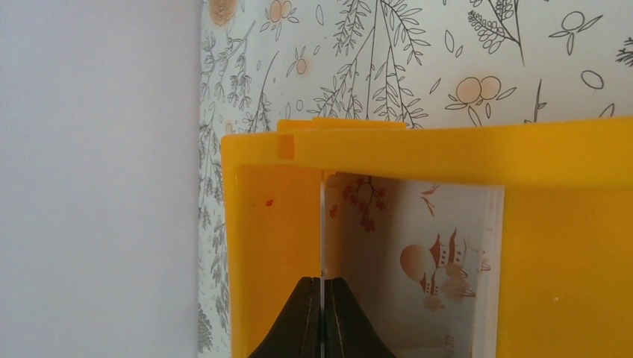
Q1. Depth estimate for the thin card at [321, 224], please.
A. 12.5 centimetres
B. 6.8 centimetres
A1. A

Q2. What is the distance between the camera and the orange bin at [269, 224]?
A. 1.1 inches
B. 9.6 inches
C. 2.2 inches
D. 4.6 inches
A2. D

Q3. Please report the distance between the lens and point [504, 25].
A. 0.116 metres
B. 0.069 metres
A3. A

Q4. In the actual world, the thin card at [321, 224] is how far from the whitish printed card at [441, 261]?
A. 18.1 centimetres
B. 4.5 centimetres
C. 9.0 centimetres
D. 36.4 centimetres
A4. B

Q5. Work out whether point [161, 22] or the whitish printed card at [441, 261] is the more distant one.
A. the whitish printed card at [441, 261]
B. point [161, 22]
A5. B

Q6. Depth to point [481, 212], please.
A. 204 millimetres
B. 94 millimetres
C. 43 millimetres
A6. B

